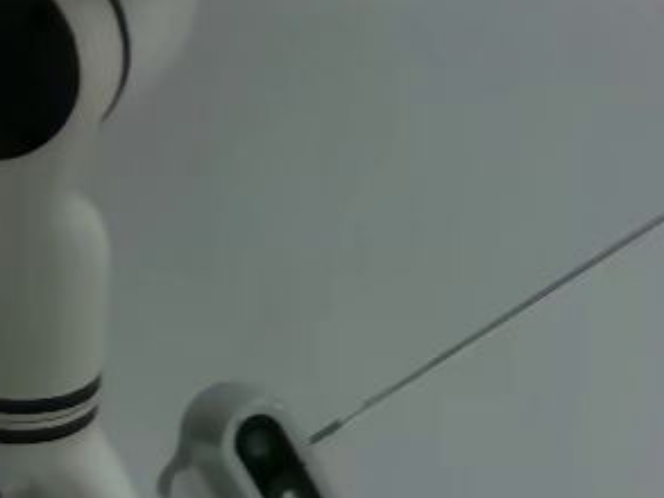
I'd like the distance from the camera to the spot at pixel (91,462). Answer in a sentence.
The spot at pixel (91,462) sits 0.537m from the camera.
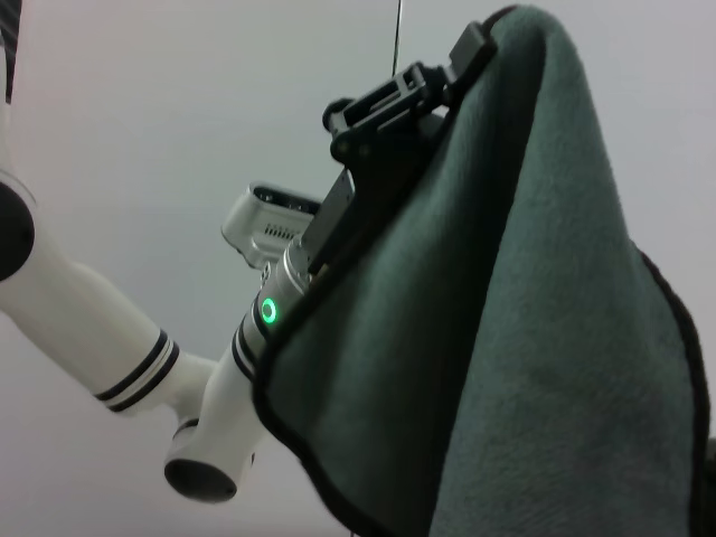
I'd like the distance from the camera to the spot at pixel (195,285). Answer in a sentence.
The spot at pixel (195,285) sits 0.775m from the camera.
